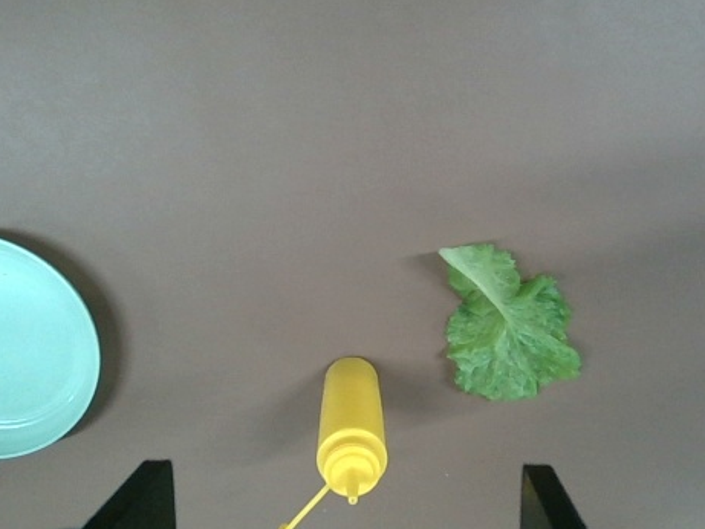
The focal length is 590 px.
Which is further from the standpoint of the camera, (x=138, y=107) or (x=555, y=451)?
(x=555, y=451)

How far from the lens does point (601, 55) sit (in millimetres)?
467

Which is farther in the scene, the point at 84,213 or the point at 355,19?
the point at 84,213

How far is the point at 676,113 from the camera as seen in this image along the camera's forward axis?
476 mm

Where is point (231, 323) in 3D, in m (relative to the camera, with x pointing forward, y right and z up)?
(0.523, -0.104, -0.051)

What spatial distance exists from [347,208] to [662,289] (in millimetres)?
291

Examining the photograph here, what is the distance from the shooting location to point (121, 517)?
0.409 feet

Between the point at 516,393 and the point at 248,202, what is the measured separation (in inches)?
11.35

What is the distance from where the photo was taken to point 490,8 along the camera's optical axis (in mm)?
460

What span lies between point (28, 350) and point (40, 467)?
11.6cm

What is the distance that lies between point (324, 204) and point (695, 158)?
318 millimetres

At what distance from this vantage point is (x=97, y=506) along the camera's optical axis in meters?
0.567

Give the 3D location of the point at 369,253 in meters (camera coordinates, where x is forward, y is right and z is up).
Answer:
(0.507, 0.015, 0.010)

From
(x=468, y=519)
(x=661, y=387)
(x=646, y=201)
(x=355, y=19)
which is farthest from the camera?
(x=468, y=519)

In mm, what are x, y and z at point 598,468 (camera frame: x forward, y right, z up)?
(555, 238, -197)

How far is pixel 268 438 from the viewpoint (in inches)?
21.61

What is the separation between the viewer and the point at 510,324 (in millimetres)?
502

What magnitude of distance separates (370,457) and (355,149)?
0.796ft

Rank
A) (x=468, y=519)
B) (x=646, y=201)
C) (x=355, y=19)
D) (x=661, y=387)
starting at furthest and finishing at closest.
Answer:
(x=468, y=519), (x=661, y=387), (x=646, y=201), (x=355, y=19)

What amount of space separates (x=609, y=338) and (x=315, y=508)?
31.8 centimetres

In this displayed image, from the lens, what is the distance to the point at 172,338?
0.527 m

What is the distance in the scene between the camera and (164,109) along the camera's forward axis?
0.481 m

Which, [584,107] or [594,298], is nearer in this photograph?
[584,107]
